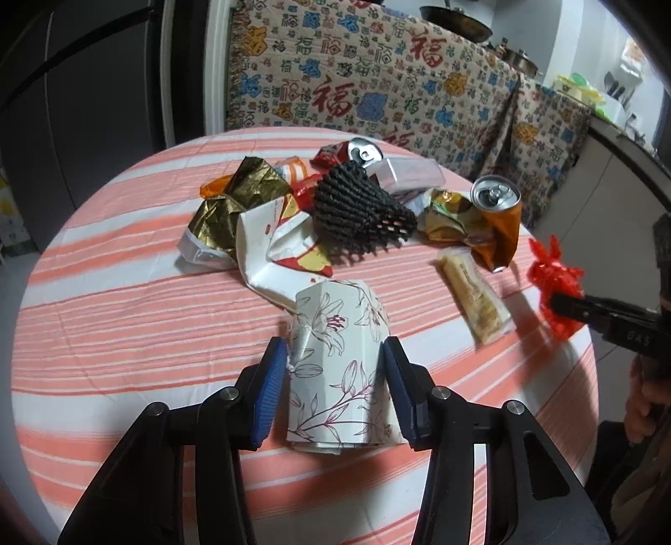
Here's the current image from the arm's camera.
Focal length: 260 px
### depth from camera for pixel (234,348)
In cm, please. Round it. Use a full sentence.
In camera coordinates, pixel (234,348) has a depth of 15 centimetres.

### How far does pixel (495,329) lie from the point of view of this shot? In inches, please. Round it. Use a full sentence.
The estimated depth of pixel (495,329) from the camera is 7 inches.

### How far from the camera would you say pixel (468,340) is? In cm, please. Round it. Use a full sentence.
Pixel (468,340) lies at roughly 18 centimetres from the camera.

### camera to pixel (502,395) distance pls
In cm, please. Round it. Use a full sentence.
From where the picture was taken, pixel (502,395) is about 15 centimetres away.

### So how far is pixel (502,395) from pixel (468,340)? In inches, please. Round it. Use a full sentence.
Pixel (502,395) and pixel (468,340) are 2 inches apart.

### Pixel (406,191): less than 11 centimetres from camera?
no

